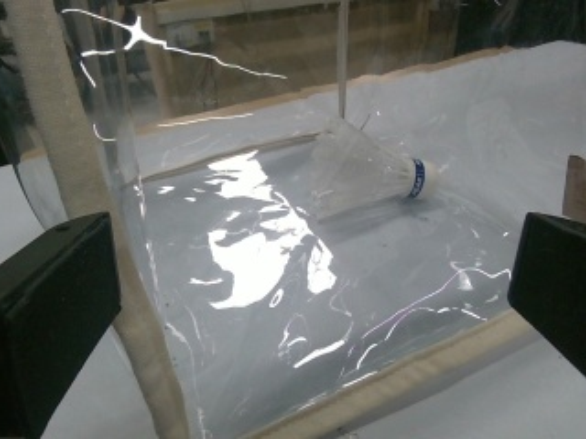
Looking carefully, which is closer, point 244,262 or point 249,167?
point 244,262

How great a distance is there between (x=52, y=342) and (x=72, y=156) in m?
0.04

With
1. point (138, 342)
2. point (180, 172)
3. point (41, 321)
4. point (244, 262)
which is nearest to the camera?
point (41, 321)

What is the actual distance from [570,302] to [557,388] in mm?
101

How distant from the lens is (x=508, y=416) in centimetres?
14.7

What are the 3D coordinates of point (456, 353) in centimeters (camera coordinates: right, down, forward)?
(6.5, 5.4, 16.2)

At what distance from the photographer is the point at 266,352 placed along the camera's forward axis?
0.564 feet

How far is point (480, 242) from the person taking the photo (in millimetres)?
229

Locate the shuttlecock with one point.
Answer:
(372, 169)

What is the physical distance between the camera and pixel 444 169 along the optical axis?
31.0 cm

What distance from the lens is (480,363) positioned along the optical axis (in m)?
0.17

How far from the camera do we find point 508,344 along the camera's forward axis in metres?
0.17

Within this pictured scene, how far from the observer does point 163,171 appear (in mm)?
316

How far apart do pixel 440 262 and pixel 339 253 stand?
53 millimetres

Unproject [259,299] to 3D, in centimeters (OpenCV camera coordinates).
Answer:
(-1.7, 4.0, 19.9)

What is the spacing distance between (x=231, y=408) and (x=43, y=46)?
133mm

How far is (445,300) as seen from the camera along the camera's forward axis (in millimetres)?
194

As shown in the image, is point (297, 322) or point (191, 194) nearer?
point (297, 322)
